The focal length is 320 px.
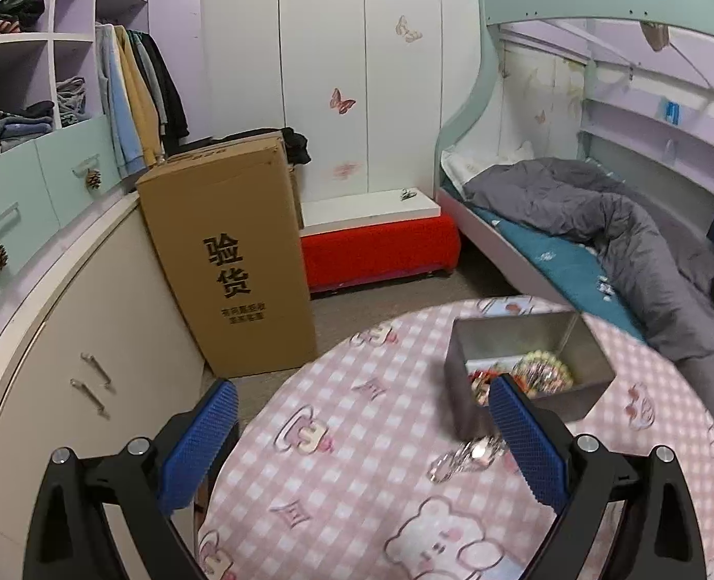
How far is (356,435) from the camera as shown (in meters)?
0.26

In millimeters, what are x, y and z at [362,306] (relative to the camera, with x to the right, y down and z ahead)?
(27, 77, 1480)

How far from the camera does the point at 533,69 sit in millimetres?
1306

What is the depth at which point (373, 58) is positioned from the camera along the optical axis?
1.20 metres

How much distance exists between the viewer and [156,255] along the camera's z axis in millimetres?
846

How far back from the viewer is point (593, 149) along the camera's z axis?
1.58 m

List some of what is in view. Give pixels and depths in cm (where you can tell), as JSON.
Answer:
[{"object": "tin", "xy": [526, 369], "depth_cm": 29.1}, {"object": "bracelet", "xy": [465, 456]}]

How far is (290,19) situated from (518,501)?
1657 mm

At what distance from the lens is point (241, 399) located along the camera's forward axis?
43.43 inches

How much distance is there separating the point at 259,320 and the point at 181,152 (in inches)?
30.79

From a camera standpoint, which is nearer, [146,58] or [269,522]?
[269,522]

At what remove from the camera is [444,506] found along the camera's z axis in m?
0.20

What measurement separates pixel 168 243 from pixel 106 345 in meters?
0.38

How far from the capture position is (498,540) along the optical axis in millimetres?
169

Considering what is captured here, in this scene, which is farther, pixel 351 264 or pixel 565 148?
pixel 565 148

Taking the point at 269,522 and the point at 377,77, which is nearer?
the point at 269,522

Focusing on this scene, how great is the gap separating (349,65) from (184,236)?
1.07 meters

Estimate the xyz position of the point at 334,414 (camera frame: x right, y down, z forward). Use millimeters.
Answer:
(-22, 115, 281)
